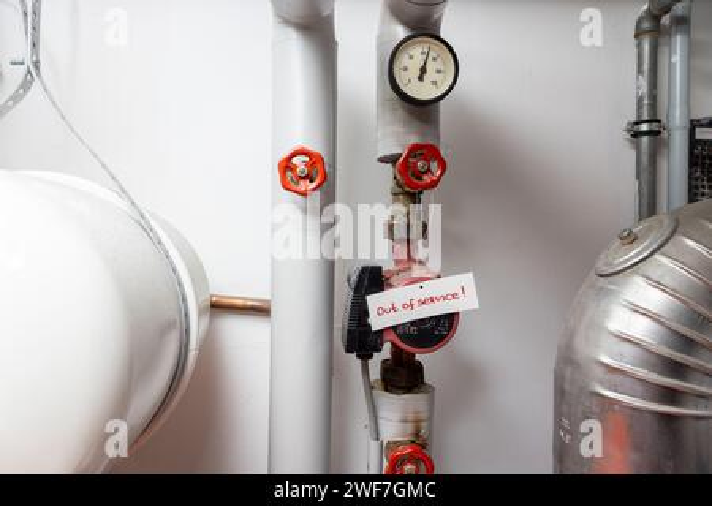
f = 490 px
> Is pixel (71, 253) more remote from the camera than the red valve handwheel at (302, 171)?
A: No
B: Yes
A
> distance from the vertical gray pipe at (647, 113) to the red valve handwheel at (302, 171)?
A: 0.653 meters
B: 0.919 meters
A
> Tell me if the round gauge dial at (423, 68) is farther away than the vertical gray pipe at (647, 113).
A: Yes
B: No
B
> Give the 3D distance separating the copper pipe at (241, 304) and the round gauge dial at (423, 68).
A: 0.490 meters
B: 0.345 meters
A
> Camera-to-copper pipe at (241, 304) range?
A: 0.532 meters
B: 0.856 meters
C: 0.330 meters
D: 0.205 meters
B
> Please determine how far apart pixel (353, 324) and the white paper tag at (423, 301) are.
A: 0.103 meters
B: 0.058 meters
A
> how far away is pixel (29, 383) from pixel (71, 253)
A: 0.128 meters
B: 0.259 meters
C: 0.369 meters
D: 0.182 meters
A
